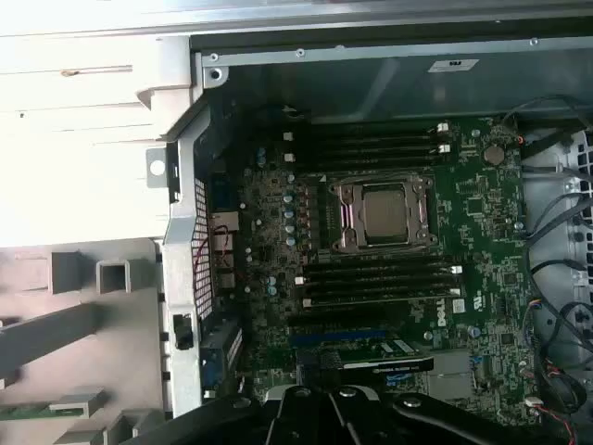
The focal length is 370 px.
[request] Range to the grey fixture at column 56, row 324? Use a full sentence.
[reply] Along the camera's viewing axis, the grey fixture at column 56, row 324 is 11.8 inches out.
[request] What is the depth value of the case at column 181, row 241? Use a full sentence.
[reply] From the look of it, the case at column 181, row 241 is 8.1 inches from the camera.
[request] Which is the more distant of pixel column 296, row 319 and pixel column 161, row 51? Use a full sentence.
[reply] Depth comparison of pixel column 296, row 319 and pixel column 161, row 51: the farther is pixel column 296, row 319.
